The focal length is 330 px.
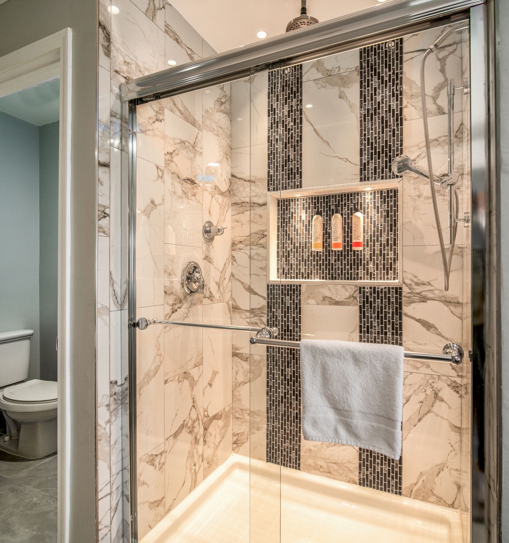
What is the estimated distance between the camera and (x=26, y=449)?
6.81 ft

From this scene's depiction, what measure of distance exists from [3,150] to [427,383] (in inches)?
120

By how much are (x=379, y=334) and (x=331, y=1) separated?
64.1 inches

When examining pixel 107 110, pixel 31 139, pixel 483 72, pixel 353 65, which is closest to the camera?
pixel 483 72

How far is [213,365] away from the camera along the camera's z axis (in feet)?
4.73

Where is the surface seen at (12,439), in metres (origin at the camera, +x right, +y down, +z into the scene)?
(-1.63, 1.13, 2.21)

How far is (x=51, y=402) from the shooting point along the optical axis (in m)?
2.07

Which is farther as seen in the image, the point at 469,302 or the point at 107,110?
the point at 107,110

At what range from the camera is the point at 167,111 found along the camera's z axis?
139 cm

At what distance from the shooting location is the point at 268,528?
3.91 feet

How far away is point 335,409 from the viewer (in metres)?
1.07

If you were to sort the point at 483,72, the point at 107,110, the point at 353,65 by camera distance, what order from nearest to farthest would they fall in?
the point at 483,72 → the point at 353,65 → the point at 107,110

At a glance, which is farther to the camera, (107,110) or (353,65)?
(107,110)

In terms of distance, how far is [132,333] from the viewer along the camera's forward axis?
1408 millimetres

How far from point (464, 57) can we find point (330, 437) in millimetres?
1205

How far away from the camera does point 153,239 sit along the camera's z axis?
4.64 ft

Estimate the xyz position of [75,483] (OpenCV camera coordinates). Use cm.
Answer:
(-70, 83, 129)

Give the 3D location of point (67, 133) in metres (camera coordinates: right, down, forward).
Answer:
(-0.74, -0.55, 1.32)

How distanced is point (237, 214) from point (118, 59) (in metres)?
0.83

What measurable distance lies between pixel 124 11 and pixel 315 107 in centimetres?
96

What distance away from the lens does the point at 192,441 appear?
1.48m

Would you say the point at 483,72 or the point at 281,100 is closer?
the point at 483,72

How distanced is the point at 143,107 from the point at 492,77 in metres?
1.24
